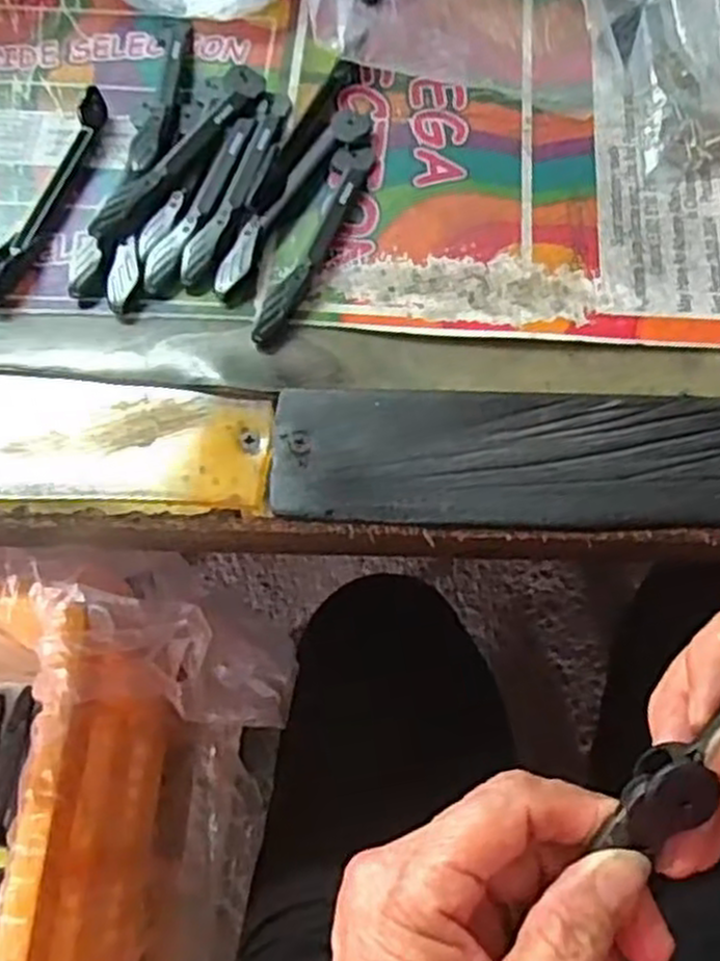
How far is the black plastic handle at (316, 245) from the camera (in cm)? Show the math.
Opposite edges: (366, 145), (254, 344)
True span ≈ 9.1 cm
Apparent span = √((366 - 254)² + (344 - 145)²) = 228 px
Focal length ≈ 810 px
Distance = focal length × true span / apparent span = 810 × 9.1 / 228 = 32.3 cm
